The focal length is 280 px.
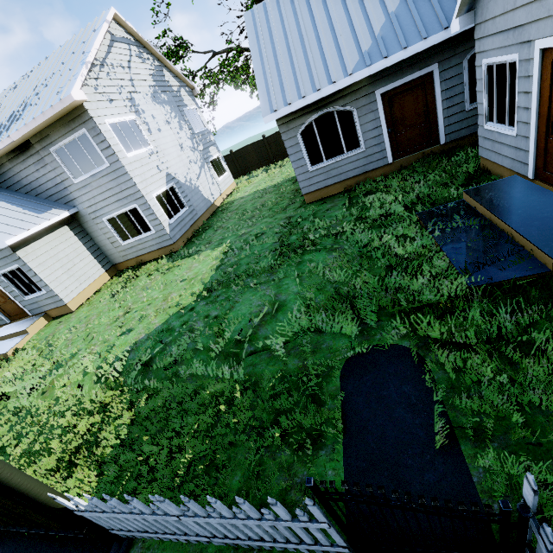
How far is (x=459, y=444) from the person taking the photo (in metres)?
2.93

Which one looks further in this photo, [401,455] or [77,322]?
[77,322]

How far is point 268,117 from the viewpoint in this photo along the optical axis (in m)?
8.86

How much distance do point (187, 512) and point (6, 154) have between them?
14965 millimetres

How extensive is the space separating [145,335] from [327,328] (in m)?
5.02

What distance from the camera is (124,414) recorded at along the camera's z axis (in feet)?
17.5

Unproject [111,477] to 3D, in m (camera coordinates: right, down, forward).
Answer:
(-2.58, 3.14, 4.32)

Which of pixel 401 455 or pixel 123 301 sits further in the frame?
pixel 123 301

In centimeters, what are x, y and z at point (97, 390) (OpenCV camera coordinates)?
(-412, 261, 635)

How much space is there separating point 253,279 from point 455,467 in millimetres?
5592

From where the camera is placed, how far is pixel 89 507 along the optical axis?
2.94 meters

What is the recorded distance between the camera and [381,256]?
5.93 metres

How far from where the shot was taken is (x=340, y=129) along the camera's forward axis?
9.20 meters

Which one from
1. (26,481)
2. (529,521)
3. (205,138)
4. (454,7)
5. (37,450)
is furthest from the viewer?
(205,138)

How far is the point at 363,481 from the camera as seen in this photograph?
2.98 meters

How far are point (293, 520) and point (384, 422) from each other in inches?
66.1

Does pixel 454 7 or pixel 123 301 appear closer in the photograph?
pixel 454 7

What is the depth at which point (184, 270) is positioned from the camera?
10.3 metres

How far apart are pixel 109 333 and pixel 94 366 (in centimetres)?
154

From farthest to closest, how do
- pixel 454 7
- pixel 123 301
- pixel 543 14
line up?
pixel 123 301 > pixel 454 7 > pixel 543 14

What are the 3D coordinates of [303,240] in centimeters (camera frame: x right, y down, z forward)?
(81, -107, 823)

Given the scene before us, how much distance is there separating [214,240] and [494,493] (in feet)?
35.7

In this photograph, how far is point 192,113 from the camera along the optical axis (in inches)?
672
